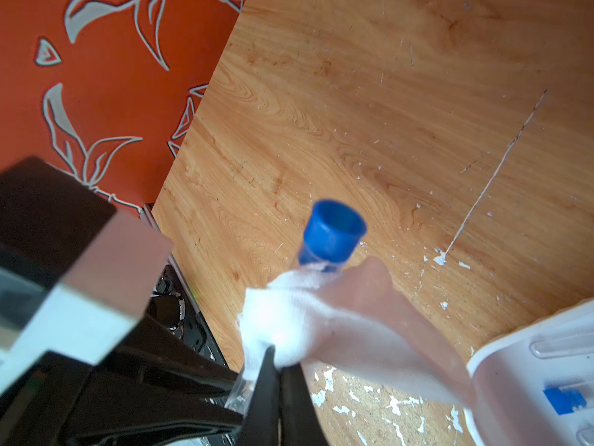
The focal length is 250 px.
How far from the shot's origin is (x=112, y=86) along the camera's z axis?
19.34 inches

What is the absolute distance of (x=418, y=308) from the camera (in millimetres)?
285

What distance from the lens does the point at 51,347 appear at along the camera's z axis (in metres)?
0.066

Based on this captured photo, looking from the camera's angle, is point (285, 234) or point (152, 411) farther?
point (285, 234)

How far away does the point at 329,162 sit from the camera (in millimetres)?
365

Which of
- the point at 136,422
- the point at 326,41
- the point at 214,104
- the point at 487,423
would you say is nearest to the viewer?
the point at 136,422

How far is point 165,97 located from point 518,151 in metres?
0.651

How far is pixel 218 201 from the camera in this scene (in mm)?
498

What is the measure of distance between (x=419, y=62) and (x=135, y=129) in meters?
0.591

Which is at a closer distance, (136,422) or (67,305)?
(67,305)

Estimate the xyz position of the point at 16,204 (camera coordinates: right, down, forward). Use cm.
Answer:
(-6.9, -0.4, 5.6)

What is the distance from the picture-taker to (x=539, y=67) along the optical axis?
9.85 inches

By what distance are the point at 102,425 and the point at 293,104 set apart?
16.32 inches

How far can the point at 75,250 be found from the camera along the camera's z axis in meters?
0.060

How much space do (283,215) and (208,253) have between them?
0.642ft

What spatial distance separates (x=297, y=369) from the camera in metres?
0.081

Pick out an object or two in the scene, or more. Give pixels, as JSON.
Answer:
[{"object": "crumpled tissue", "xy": [280, 309]}]

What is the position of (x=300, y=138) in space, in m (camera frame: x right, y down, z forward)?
(0.004, -0.127, 0.398)
